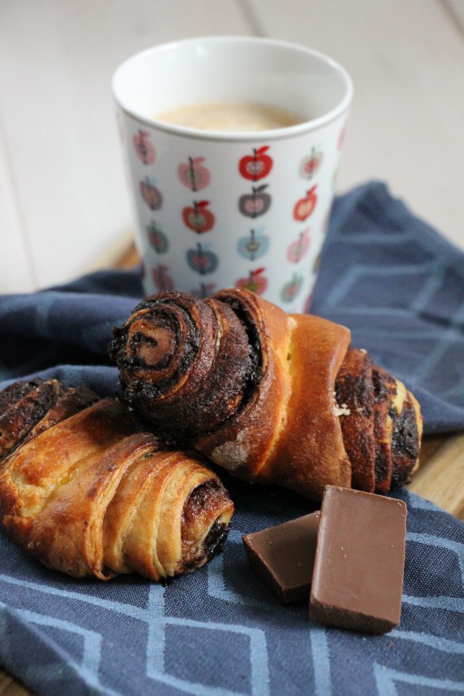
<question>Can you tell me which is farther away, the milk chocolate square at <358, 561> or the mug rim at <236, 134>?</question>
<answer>mug rim</answer>
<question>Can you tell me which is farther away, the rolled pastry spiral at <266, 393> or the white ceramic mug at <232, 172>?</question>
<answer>white ceramic mug</answer>
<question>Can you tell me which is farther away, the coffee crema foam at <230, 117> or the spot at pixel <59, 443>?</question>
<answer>coffee crema foam at <230, 117></answer>
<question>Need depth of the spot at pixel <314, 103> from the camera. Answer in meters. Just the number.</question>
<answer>0.437</answer>
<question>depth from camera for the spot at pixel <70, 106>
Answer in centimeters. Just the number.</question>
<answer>51.4</answer>
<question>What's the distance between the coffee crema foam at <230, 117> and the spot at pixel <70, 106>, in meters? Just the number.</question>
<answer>0.110</answer>
